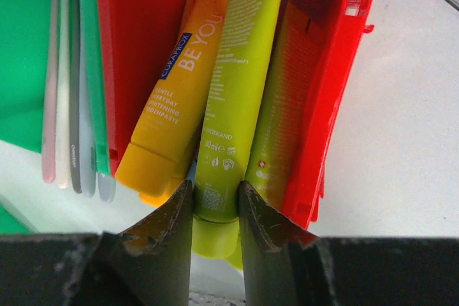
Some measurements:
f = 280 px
Operator: Check the distance from my fingertips to the lime green toothpaste tube at (x=242, y=60).
A) 6.6 centimetres
B) 3.2 centimetres
C) 28.2 centimetres
D) 13.6 centimetres
Robot: A
